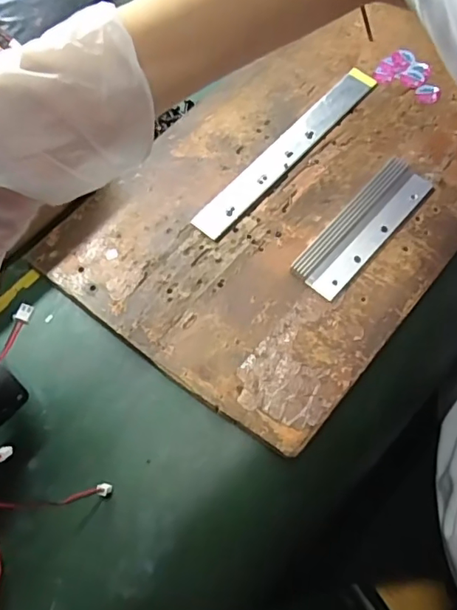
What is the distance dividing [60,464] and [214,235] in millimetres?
194

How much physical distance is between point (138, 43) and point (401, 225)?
0.250 meters

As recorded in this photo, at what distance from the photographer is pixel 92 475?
36.7 cm

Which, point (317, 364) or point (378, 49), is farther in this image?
point (378, 49)

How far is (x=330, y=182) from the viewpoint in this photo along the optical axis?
1.390 feet

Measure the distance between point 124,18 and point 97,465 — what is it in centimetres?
27.5

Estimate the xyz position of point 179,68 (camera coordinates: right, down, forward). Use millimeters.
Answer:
(-24, -114, 250)

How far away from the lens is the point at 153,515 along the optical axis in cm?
35.6

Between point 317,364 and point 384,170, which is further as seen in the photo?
point 384,170

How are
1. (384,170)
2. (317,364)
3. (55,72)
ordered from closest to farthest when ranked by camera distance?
(55,72), (317,364), (384,170)

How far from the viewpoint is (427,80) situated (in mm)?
452

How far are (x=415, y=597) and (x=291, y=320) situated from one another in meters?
0.386

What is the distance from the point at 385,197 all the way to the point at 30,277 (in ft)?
0.933

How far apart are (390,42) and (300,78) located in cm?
9.5

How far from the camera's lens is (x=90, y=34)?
221 mm

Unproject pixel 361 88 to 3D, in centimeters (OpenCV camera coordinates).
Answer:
(11.7, -19.1, 45.1)

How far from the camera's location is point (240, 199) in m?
0.422

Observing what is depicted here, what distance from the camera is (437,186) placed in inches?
16.21

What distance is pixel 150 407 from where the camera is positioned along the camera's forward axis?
0.379m

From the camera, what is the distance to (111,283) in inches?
16.04

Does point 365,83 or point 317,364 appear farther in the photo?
point 365,83

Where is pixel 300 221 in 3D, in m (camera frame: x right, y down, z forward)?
(0.056, -0.067, 0.413)

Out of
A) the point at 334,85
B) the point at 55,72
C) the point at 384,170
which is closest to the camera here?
the point at 55,72
